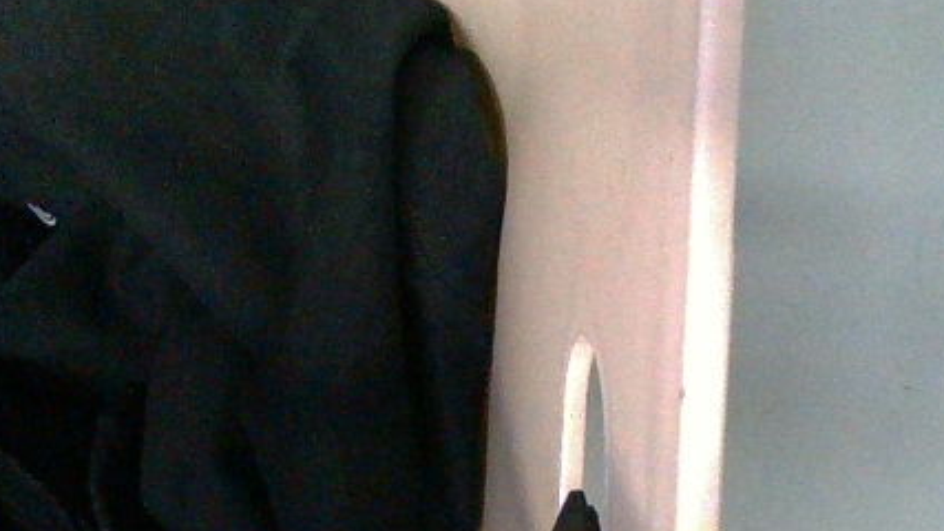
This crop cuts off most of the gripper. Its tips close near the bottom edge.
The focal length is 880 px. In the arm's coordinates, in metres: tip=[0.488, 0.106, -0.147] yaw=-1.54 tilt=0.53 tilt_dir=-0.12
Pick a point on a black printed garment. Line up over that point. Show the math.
Black printed garment: pixel (153, 213)
Where the gripper would land: (550, 470)
Gap right in the image ~ -0.083 m
Gap up in the image ~ 0.045 m
Image right, in the arm's axes = (cos(yaw), sin(yaw)) = (cos(-1.54), sin(-1.54)) = (0.031, -1.000)
Image up, in the arm's axes = (-sin(yaw), cos(yaw)) = (1.000, 0.031)
Move = gap right * image right + gap up * image up = -0.083 * (0.031, -1.000) + 0.045 * (1.000, 0.031) = (0.042, 0.084) m
Goal = tip + move = (0.488, 0.106) + (0.042, 0.084) = (0.530, 0.190) m
Distance to move = sqrt(0.042**2 + 0.084**2) = 0.094 m
Lined up before the move (within 0.02 m)? 0.094 >= 0.02, so no
